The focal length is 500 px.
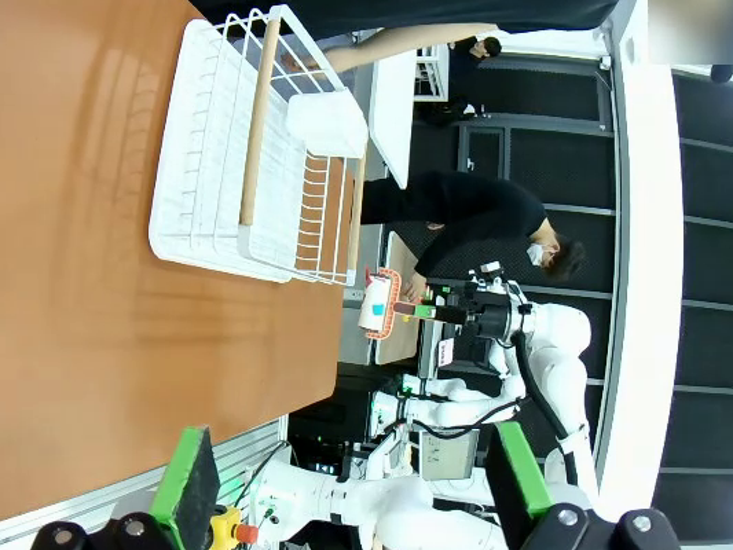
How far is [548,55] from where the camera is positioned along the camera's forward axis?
3.84 m

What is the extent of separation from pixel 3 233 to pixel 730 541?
477.3 centimetres

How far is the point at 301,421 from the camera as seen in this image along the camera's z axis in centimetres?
211.1

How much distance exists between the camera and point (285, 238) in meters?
0.90

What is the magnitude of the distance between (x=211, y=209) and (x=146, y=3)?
0.29 m

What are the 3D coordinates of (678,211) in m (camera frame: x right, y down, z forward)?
(2.358, -0.505, 3.241)

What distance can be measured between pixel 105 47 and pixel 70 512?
0.52 metres

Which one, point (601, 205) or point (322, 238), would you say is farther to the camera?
point (601, 205)

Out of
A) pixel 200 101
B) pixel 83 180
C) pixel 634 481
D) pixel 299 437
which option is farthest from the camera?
pixel 634 481

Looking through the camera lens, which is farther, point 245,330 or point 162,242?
point 245,330

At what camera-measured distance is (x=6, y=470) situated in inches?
12.68

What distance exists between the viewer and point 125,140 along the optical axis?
469 millimetres

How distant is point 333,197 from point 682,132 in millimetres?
3563

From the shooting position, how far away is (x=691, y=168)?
3.32 m

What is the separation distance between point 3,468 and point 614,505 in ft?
12.75

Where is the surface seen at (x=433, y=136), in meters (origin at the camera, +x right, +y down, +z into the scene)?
(0.563, -1.150, 4.022)

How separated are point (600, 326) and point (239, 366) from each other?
11.024 ft

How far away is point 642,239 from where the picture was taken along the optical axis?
3.28 m

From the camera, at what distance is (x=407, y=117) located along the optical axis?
1683 mm

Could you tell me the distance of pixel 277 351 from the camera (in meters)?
0.91

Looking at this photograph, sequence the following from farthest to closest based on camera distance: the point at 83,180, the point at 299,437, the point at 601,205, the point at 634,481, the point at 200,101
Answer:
the point at 601,205 > the point at 634,481 > the point at 299,437 > the point at 200,101 > the point at 83,180

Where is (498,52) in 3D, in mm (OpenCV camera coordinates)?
(1109, -1857, 3795)
